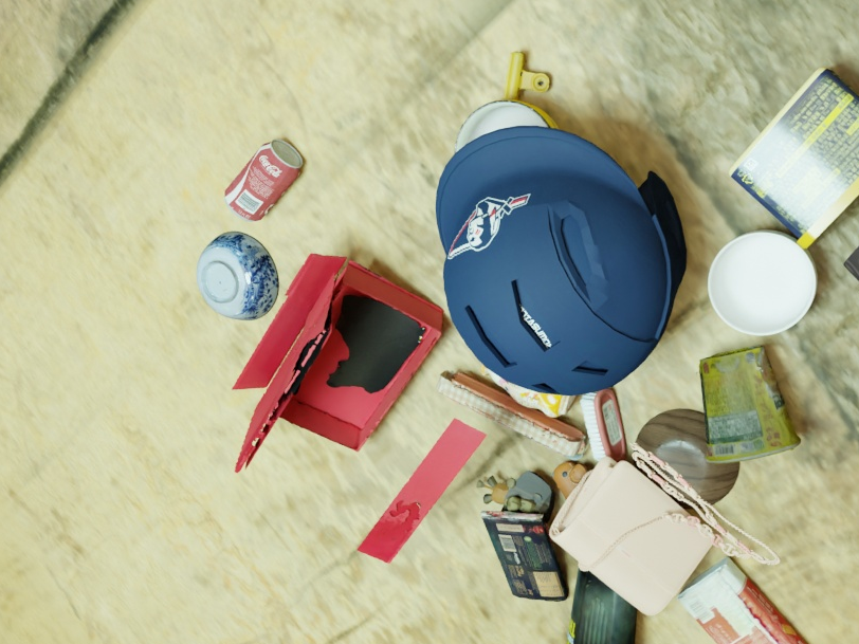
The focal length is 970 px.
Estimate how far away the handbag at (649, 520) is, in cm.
99.9
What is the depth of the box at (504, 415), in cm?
111.4
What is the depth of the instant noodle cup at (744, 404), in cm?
100.1
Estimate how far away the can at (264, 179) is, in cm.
114.7
